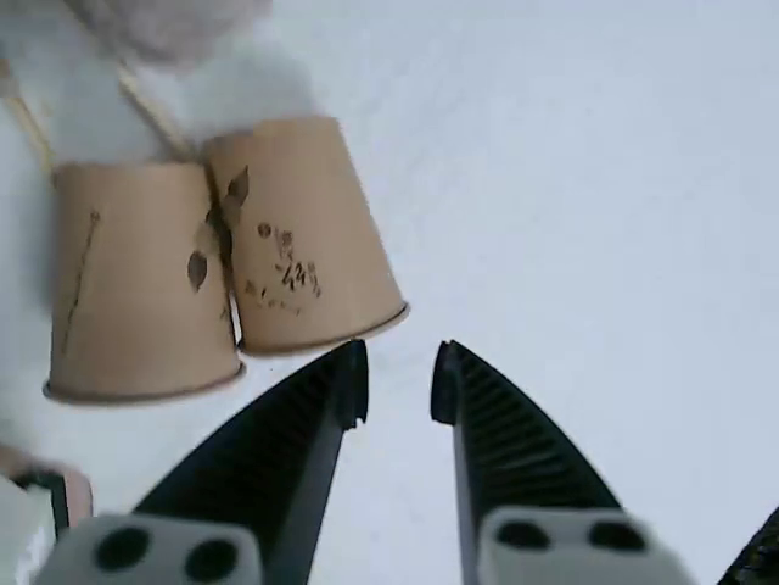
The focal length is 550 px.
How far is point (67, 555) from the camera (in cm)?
7.2
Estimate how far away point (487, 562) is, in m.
0.073
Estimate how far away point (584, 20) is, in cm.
28.6
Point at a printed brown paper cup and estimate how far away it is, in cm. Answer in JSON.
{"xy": [298, 250], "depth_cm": 20.8}
